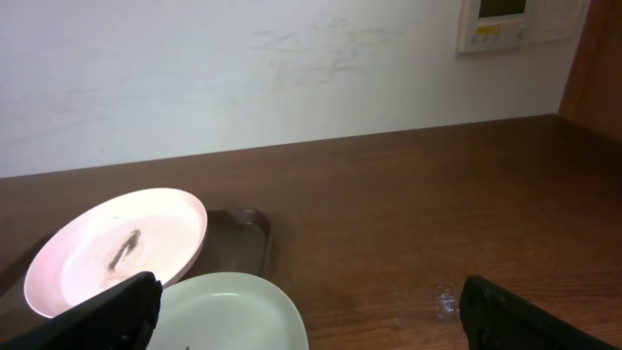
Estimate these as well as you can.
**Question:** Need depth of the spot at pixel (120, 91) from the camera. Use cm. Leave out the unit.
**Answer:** 55.4

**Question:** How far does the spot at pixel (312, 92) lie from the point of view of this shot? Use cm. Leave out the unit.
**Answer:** 58.0

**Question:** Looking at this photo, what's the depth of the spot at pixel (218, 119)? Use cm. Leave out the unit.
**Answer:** 59.1

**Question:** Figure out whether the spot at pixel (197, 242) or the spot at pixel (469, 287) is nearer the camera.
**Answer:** spot at pixel (469, 287)

